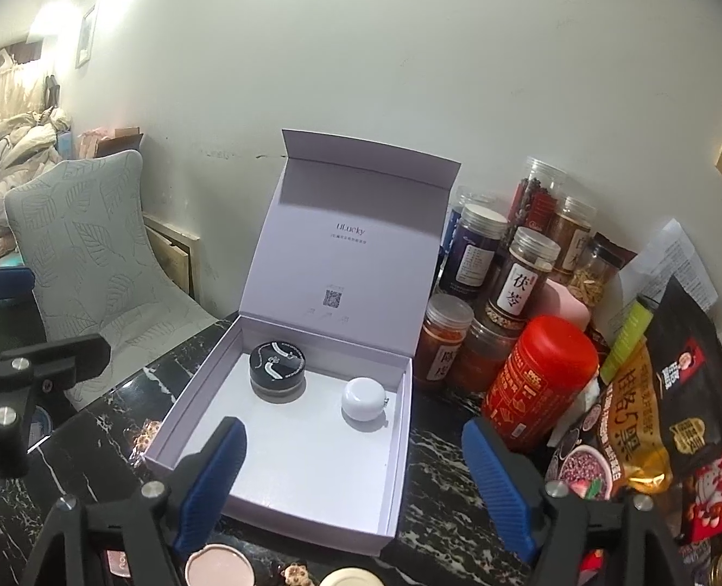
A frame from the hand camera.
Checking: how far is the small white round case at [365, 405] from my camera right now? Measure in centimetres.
About 34.3 cm from the camera.
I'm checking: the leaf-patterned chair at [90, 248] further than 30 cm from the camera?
Yes
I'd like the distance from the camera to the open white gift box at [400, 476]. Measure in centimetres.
I'd say 25.8 cm.
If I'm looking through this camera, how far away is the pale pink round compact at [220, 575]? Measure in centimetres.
Maybe 17.3 cm.
